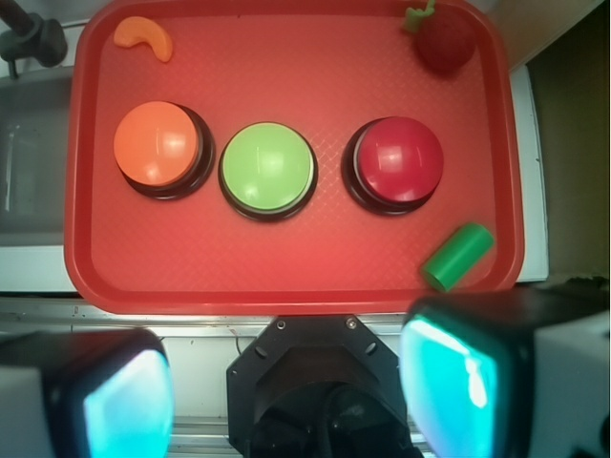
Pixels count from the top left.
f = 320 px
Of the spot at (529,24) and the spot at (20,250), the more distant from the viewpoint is the spot at (20,250).
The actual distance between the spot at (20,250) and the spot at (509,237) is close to 0.479 m.
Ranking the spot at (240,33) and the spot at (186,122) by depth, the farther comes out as the spot at (240,33).
